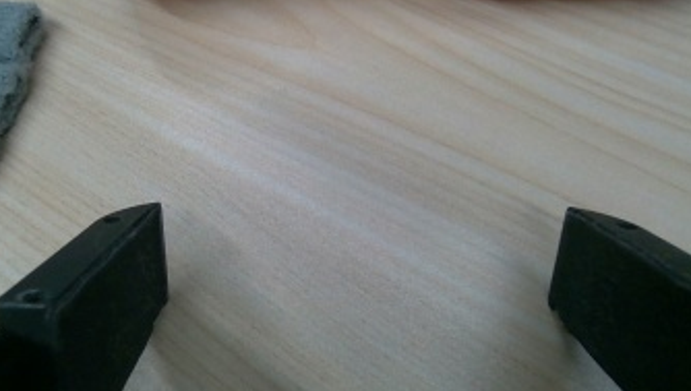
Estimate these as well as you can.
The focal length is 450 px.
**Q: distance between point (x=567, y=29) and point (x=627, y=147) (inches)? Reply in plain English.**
Somewhere around 1.7 inches.

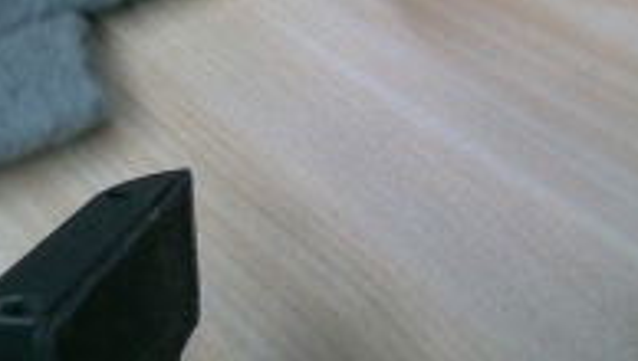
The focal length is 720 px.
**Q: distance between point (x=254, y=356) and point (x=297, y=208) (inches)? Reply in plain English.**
Somewhere around 1.1 inches.

